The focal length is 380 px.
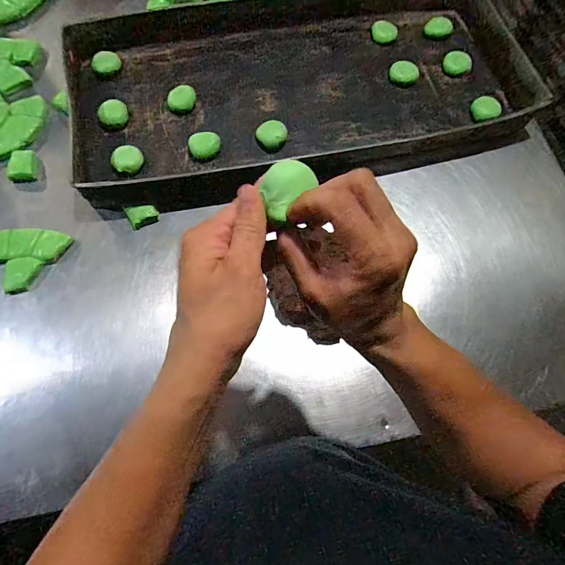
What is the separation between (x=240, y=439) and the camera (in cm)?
50.8

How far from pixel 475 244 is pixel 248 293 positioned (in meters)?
0.53

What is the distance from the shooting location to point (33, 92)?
0.71 meters

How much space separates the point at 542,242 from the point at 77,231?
768mm

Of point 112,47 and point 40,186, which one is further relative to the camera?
point 112,47

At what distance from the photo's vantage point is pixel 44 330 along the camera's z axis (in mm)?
554

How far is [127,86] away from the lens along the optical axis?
2.332 ft

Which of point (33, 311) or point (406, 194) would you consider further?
point (406, 194)

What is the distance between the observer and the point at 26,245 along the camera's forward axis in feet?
1.93

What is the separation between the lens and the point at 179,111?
705 millimetres

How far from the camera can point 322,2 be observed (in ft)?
2.55

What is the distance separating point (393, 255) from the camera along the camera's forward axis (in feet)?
0.78

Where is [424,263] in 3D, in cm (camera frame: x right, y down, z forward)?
(22.8, -3.0, 60.6)

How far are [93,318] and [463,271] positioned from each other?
57.8 cm

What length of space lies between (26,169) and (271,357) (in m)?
0.53

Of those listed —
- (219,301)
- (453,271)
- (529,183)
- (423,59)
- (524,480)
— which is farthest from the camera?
(423,59)

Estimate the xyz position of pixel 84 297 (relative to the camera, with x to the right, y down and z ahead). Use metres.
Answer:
(-0.303, 0.023, 0.577)

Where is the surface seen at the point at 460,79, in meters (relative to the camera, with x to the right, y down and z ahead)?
(0.353, -0.402, 0.749)

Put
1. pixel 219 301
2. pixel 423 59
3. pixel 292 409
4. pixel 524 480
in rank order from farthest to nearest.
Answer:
pixel 423 59 → pixel 292 409 → pixel 524 480 → pixel 219 301

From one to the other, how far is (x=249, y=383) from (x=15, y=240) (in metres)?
0.43

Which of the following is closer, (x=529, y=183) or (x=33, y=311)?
(x=33, y=311)

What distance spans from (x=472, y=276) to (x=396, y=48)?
1.694 ft

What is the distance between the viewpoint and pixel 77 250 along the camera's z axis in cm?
60.1
